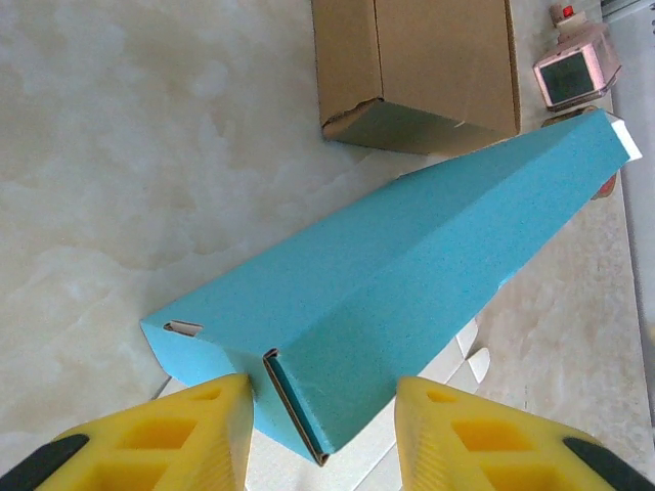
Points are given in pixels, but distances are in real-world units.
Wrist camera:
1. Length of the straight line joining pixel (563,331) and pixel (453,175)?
As the crow flies, pixel (563,331) to pixel (453,175) is 34.3cm.
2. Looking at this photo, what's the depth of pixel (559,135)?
Seen from the camera, pixel (559,135) lies at a depth of 16.2cm.
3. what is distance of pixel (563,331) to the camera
The camera is separated from pixel (563,331) by 42.9cm.
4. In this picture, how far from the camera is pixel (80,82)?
Along the camera's viewing axis, pixel (80,82) is 17.7cm out.
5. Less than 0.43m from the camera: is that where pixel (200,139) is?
yes
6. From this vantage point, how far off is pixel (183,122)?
The camera is separated from pixel (183,122) by 20.3cm.
